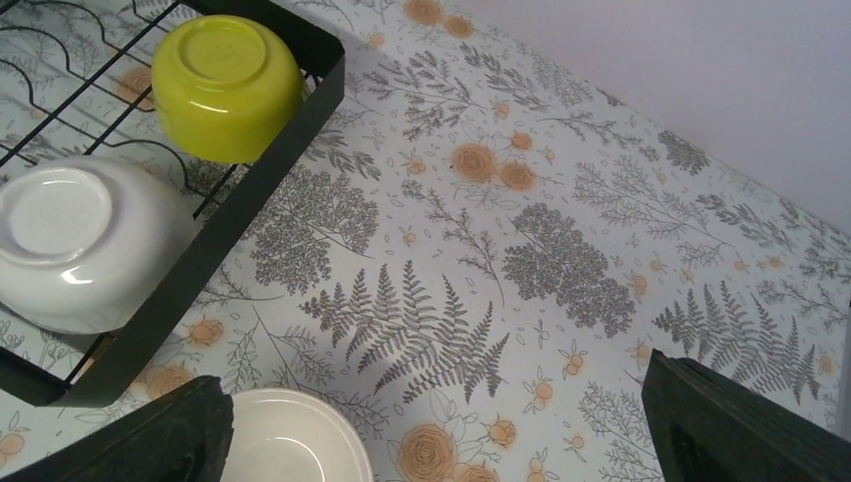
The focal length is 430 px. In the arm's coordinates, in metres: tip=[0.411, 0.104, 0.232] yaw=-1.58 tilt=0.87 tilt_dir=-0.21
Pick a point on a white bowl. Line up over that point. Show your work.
White bowl: at (95, 223)
Spot straight below the gripper: (368, 417)
Error right in the picture ≈ -0.160 m
Error up in the picture ≈ 0.096 m
Picture right, in the arm's axes = (cos(yaw), sin(yaw)) = (cos(-1.58), sin(-1.58)) = (-0.009, -1.000)
Picture up, in the arm's axes = (-sin(yaw), cos(yaw)) = (1.000, -0.009)
Move = error right × picture right + error up × picture up = -0.160 × (-0.009, -1.000) + 0.096 × (1.000, -0.009) = (0.097, 0.159) m
New position = tip + move = (0.411, 0.104) + (0.097, 0.159) = (0.508, 0.263) m
Length of the move = √(0.097² + 0.159²) = 0.186 m
Lined up before moving (within 0.02 m)? 0.186 ≥ 0.02, so no
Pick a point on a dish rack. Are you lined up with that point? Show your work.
Dish rack: at (95, 386)
Spot straight below the gripper: (368, 417)
Error right in the picture ≈ -0.150 m
Error up in the picture ≈ 0.013 m
Picture right, in the arm's axes = (cos(yaw), sin(yaw)) = (cos(-1.58), sin(-1.58)) = (-0.009, -1.000)
Picture up, in the arm's axes = (-sin(yaw), cos(yaw)) = (1.000, -0.009)
Move = error right × picture right + error up × picture up = -0.150 × (-0.009, -1.000) + 0.013 × (1.000, -0.009) = (0.014, 0.150) m
New position = tip + move = (0.411, 0.104) + (0.014, 0.150) = (0.425, 0.254) m
Length of the move = √(0.014² + 0.150²) = 0.151 m
Lined up (within 0.02 m)? 0.151 ≥ 0.02, so no
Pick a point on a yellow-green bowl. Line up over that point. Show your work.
Yellow-green bowl: at (226, 74)
Spot straight below the gripper: (368, 417)
Error right in the picture ≈ -0.112 m
Error up in the picture ≈ 0.208 m
Picture right, in the arm's axes = (cos(yaw), sin(yaw)) = (cos(-1.58), sin(-1.58)) = (-0.009, -1.000)
Picture up, in the arm's axes = (-sin(yaw), cos(yaw)) = (1.000, -0.009)
Move = error right × picture right + error up × picture up = -0.112 × (-0.009, -1.000) + 0.208 × (1.000, -0.009) = (0.209, 0.110) m
New position = tip + move = (0.411, 0.104) + (0.209, 0.110) = (0.620, 0.214) m
Length of the move = √(0.209² + 0.110²) = 0.236 m
Lined up before moving (within 0.02 m)? 0.236 ≥ 0.02, so no
